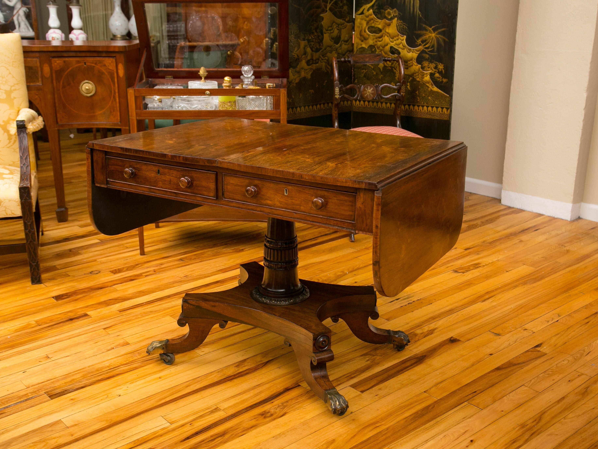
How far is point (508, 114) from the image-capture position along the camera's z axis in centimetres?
419

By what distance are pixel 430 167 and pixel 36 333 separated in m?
1.65

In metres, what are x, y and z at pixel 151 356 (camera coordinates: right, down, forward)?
(-0.54, 0.48, 2.30)

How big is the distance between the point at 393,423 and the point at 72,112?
2824mm

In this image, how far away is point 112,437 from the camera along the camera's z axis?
1.83 meters

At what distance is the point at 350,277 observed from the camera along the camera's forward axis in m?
3.01

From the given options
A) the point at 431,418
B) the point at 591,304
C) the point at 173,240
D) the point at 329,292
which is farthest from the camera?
the point at 173,240

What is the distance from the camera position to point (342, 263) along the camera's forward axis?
3.19 meters

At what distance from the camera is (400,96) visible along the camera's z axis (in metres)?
4.38

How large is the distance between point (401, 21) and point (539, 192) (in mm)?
1619

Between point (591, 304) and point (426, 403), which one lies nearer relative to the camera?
point (426, 403)

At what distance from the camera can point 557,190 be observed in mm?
3931

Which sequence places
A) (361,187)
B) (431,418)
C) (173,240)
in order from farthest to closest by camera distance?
(173,240), (431,418), (361,187)

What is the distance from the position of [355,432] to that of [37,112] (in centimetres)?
488

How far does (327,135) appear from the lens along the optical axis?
2.28m

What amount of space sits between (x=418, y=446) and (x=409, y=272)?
0.50m

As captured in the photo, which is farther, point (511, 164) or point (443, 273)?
point (511, 164)

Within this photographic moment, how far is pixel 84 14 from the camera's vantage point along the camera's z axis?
5.90 metres

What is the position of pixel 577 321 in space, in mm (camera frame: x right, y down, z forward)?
(1149, 399, 2568)

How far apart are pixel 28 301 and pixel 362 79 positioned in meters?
3.21

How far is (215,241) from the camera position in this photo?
3531 mm

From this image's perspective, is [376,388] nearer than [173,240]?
Yes

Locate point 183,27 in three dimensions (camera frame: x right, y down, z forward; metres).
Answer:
(-0.65, -1.11, 3.54)
